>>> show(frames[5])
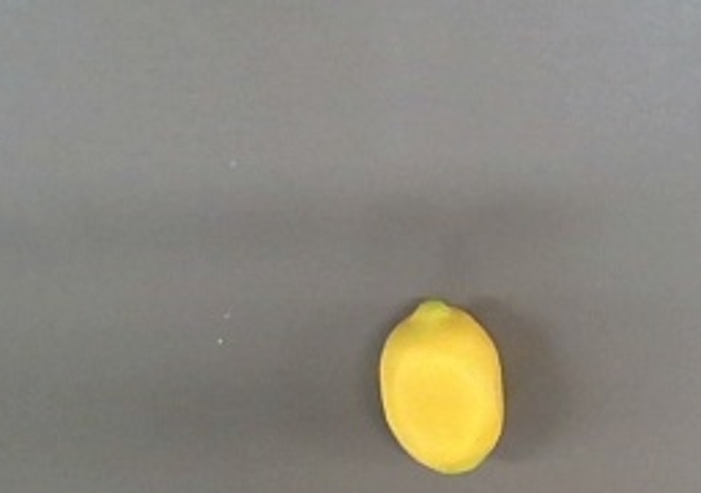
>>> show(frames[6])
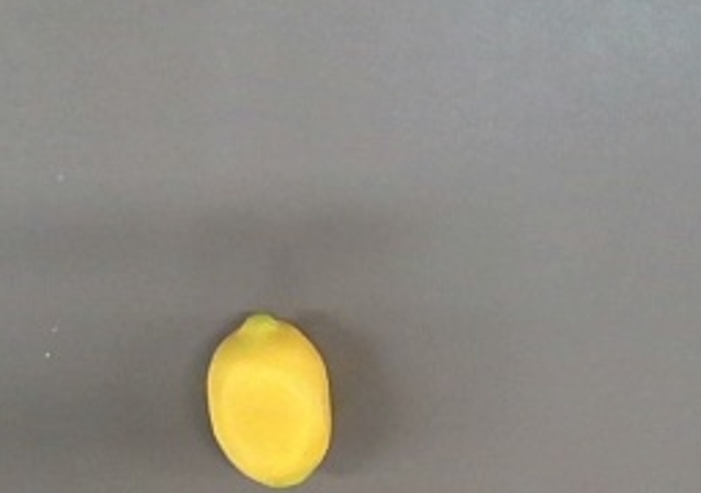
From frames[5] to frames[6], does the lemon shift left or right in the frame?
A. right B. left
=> B
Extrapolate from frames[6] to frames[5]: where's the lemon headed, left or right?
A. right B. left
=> A
